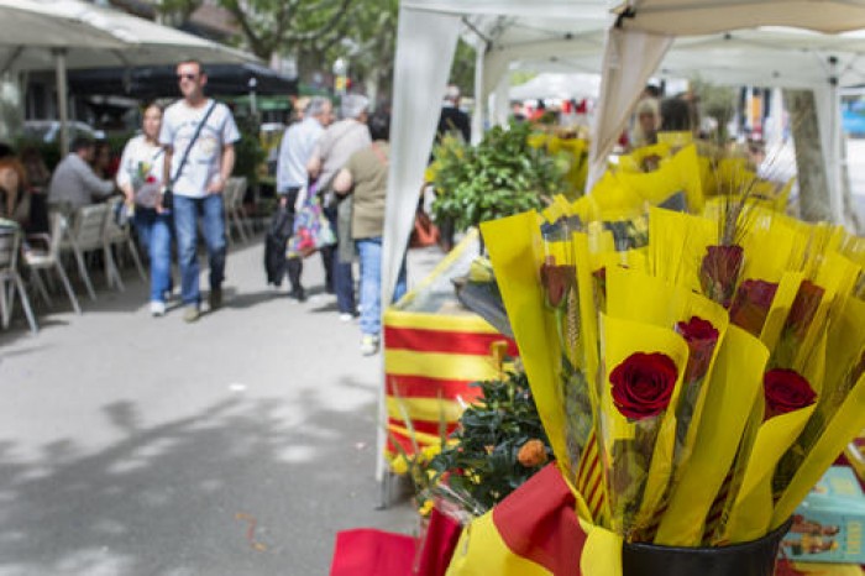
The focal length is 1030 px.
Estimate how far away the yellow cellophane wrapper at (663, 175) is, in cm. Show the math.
Edges: (619, 172), (701, 172)
Physical span ≈ 25.8 cm
Span in the image = 701 - 619 = 82 px
Distance = focal length × physical span / span in the image = 1030 × 25.8 / 82 = 324.1 cm
